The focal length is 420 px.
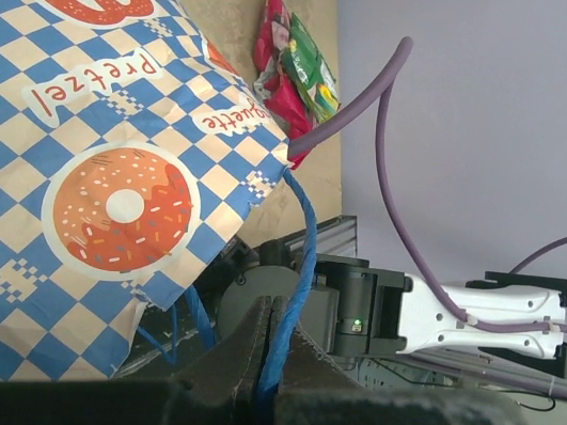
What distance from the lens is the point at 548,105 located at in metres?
0.703

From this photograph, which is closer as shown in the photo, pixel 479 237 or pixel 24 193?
pixel 24 193

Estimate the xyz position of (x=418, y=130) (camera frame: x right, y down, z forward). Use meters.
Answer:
(0.272, -0.165, 0.840)

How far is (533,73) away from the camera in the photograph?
70.9 cm

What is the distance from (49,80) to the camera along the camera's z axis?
169 millimetres

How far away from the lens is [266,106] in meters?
0.621

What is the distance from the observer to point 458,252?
83.1cm

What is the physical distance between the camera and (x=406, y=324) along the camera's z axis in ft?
1.025

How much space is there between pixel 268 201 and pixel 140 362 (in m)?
0.320

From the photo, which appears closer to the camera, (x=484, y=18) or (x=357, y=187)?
(x=484, y=18)

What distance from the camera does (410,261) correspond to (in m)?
0.904

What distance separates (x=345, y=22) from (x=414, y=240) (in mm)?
484

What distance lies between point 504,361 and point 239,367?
33.61 inches

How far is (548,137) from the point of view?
27.92 inches

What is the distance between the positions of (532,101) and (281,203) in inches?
18.63

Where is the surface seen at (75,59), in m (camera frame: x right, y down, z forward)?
(-0.087, -0.064, 0.178)

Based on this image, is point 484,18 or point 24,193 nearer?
point 24,193
